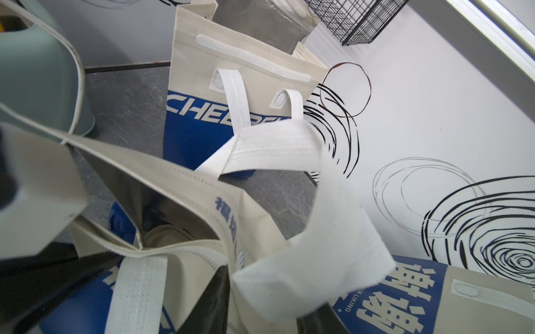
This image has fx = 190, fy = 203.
What translation, sideways and vertical only, points the jaws at the white fastening strip at pixel (221, 48)? Measure in centimeters. -> Slide 4.3 cm left and 10.4 cm up.
how far forward must the claw go to be level with the white fastening strip at pixel (221, 48)
Measure in centimeters. -> That'd be 16.1 cm.
